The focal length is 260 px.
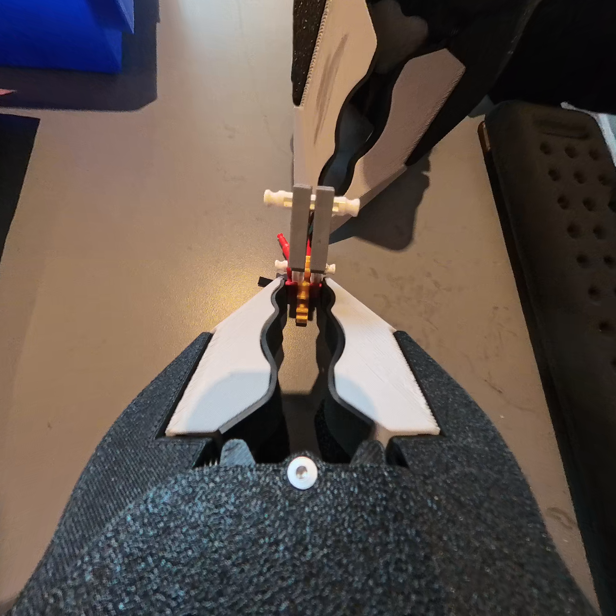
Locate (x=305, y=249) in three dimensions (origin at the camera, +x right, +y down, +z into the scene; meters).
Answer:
(-0.001, -0.022, 0.096)

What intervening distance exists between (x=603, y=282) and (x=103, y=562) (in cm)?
26.1

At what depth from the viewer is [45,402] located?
0.408ft

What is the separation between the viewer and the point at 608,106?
0.211 m

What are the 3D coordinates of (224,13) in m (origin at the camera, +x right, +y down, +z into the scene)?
(-0.061, -0.217, 0.191)

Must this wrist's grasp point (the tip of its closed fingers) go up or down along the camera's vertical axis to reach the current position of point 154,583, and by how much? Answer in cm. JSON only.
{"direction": "down", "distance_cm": 5.7}

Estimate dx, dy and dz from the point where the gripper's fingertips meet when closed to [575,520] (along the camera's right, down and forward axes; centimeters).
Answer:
(15.8, 14.1, 0.1)

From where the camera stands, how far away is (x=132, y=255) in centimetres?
14.5

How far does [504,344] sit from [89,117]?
298 millimetres

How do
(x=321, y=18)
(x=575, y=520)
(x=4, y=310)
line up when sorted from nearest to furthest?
(x=321, y=18) < (x=4, y=310) < (x=575, y=520)

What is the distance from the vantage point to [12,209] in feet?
0.459

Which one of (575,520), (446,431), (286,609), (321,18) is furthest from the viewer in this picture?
(575,520)

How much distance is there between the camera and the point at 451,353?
16.3 cm

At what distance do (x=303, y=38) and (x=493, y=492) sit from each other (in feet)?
0.535

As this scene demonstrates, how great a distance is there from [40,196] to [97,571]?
0.187 m

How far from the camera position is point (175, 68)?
0.572 ft

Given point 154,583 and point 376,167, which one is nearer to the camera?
point 154,583

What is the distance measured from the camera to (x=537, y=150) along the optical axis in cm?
18.3

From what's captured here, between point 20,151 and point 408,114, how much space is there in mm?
212

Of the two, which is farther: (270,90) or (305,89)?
(270,90)

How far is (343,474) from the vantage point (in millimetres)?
51

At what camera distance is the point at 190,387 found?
74mm

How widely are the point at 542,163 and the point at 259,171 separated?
197 millimetres

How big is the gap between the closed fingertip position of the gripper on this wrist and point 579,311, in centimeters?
16.8

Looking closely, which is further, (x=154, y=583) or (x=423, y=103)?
(x=423, y=103)

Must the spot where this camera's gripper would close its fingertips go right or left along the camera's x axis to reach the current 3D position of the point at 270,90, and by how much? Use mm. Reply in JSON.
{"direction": "left", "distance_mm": 27}

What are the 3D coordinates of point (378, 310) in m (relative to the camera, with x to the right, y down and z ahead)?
(0.044, 0.002, 0.162)
